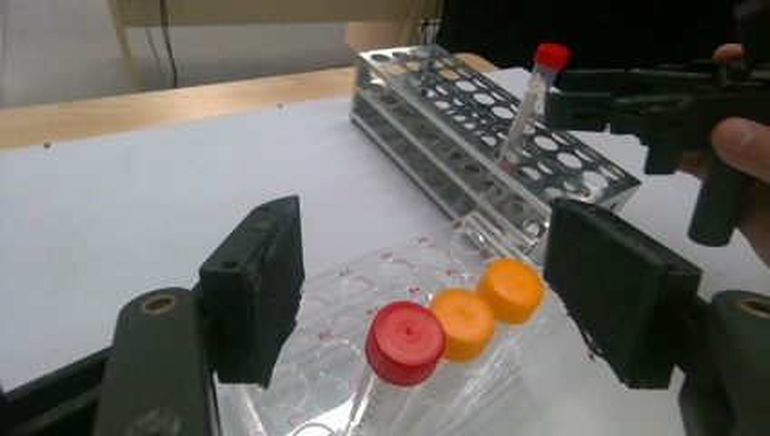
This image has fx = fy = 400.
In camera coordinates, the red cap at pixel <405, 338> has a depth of 0.10 m.
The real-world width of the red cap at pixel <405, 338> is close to 0.02 m.
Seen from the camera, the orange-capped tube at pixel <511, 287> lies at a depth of 0.13 m.
